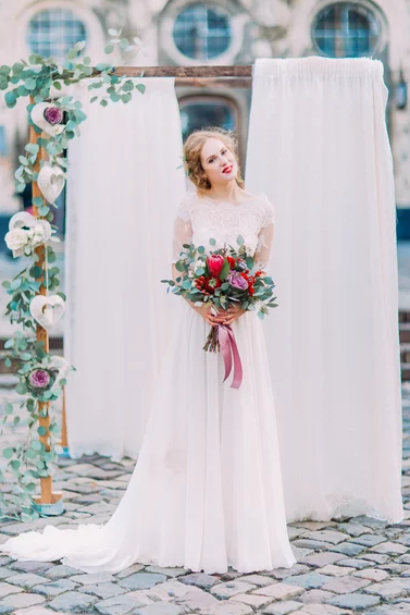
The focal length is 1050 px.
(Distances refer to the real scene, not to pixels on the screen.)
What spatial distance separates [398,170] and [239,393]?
14.0 meters

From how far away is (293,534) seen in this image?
5.13 metres

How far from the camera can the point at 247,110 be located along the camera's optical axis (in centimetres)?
1739

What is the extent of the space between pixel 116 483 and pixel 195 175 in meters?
2.26

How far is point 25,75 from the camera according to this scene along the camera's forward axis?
538 cm

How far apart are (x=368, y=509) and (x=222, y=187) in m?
1.92

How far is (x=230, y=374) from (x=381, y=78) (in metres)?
1.90

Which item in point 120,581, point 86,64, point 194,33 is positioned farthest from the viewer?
point 194,33

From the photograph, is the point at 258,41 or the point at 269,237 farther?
the point at 258,41

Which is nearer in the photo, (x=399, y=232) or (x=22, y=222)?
(x=22, y=222)

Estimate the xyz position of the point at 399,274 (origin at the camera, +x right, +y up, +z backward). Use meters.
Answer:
(2.68, 0.45, -14.40)

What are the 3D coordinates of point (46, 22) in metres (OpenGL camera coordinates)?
(-2.70, 4.84, -17.80)

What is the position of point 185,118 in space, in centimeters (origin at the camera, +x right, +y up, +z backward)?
(-33, 318, -1760)

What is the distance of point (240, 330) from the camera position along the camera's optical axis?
467 centimetres

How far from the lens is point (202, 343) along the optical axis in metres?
4.66

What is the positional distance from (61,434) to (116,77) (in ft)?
9.00

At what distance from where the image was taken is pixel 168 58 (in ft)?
57.2

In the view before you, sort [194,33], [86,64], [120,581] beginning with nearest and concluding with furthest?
1. [120,581]
2. [86,64]
3. [194,33]

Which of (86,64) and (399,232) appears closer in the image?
(86,64)

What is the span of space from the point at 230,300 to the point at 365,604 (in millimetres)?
1376

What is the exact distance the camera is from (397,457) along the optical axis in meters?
5.43

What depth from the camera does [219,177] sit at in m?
4.67

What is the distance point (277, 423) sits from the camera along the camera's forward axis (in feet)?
17.8
